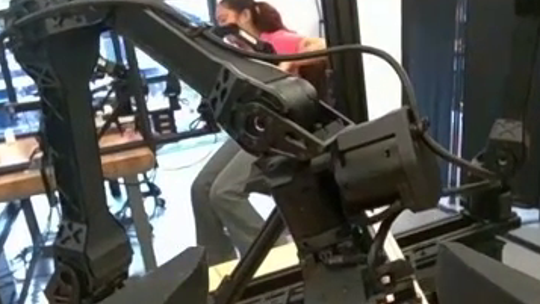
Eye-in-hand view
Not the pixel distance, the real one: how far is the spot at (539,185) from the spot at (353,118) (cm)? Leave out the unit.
248.5

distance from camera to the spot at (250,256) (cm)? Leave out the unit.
61.7

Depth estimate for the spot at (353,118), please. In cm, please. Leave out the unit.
63.9

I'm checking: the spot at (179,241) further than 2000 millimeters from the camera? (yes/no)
yes

